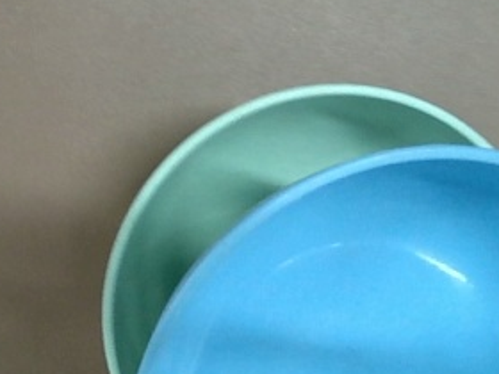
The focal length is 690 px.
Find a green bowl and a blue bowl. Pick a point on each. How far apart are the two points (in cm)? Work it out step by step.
Green bowl: at (289, 134), depth ≈ 22.7 cm
Blue bowl: at (435, 341), depth ≈ 18.6 cm
Difference in the image plane ≈ 6.7 cm
Depth difference = 22.7 − 18.6 = 4.1 cm
Total distance = √(difference in the image plane² + depth difference²) = √(6.7² + 4.1²) = 7.9 cm
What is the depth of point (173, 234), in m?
0.234
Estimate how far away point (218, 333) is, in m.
0.183
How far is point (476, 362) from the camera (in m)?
0.185
